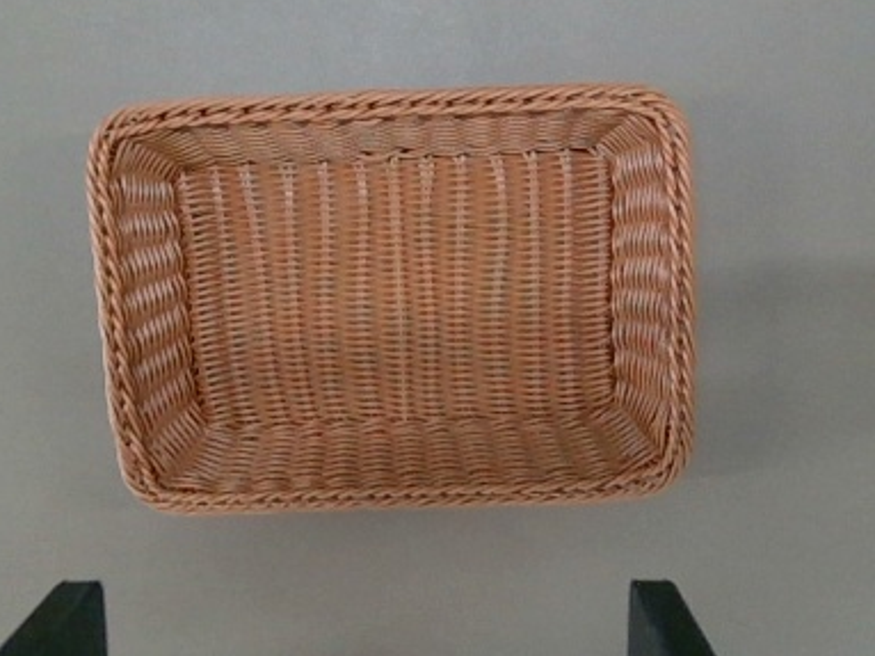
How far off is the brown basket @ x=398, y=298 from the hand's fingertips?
408 mm
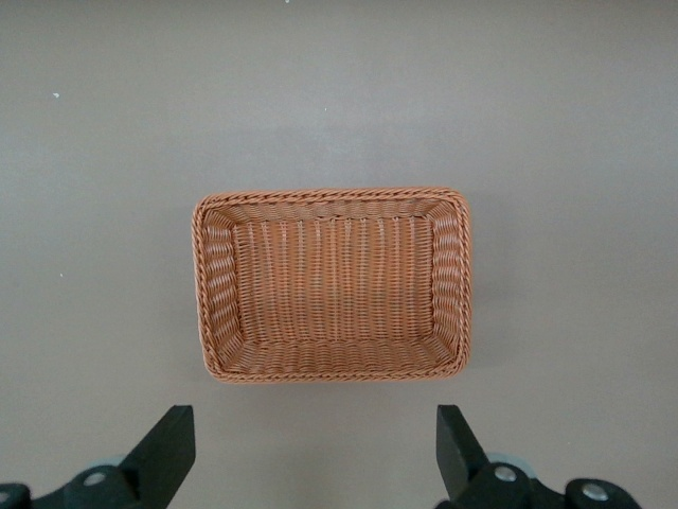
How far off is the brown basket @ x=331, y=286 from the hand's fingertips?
409 mm
